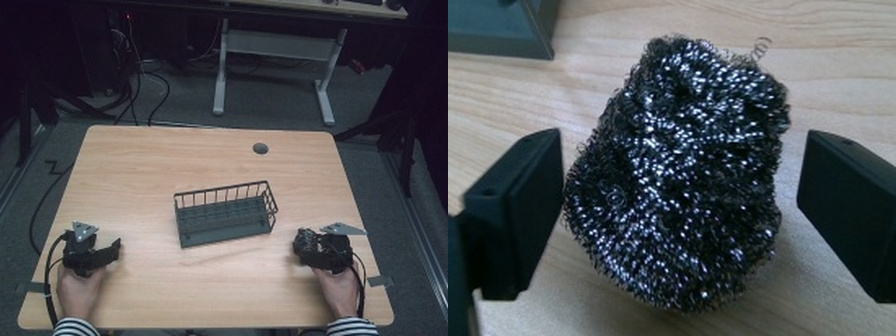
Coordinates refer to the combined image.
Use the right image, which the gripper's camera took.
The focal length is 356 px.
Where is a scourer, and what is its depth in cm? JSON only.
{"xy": [678, 170], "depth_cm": 7.9}
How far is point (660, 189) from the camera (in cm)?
7.9
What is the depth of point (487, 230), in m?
0.065
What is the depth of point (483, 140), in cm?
14.1
